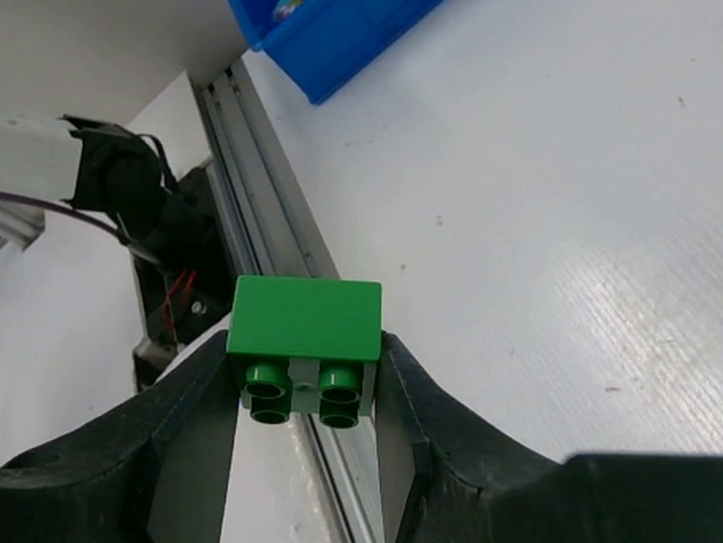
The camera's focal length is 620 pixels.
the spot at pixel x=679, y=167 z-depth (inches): 14
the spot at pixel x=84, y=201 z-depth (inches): 18
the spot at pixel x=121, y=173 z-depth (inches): 18
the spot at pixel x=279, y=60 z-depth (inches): 21
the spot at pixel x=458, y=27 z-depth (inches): 20
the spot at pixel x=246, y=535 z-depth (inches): 16
